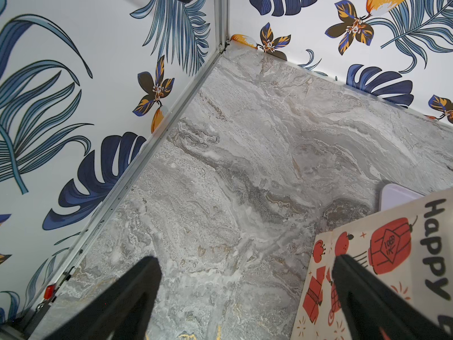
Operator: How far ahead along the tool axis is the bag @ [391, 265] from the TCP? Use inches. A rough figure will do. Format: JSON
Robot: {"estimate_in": 2}
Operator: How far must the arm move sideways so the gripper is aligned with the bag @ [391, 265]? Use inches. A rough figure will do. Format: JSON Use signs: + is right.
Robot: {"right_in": 5}
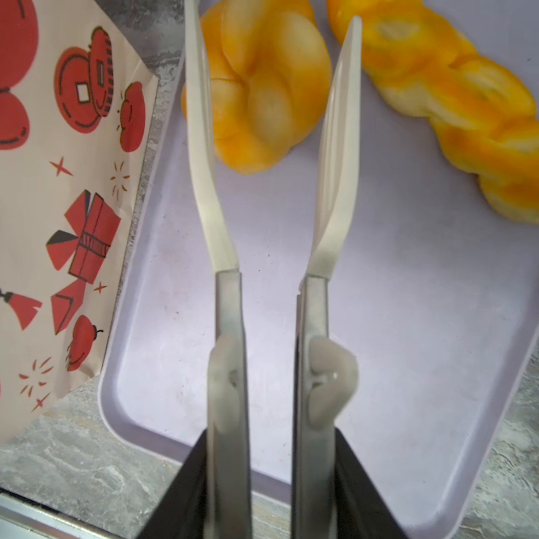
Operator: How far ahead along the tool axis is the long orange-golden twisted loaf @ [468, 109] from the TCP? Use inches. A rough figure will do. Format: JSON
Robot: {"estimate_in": 5}
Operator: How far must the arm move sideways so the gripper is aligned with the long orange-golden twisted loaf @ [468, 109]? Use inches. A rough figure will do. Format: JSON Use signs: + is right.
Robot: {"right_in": 4}
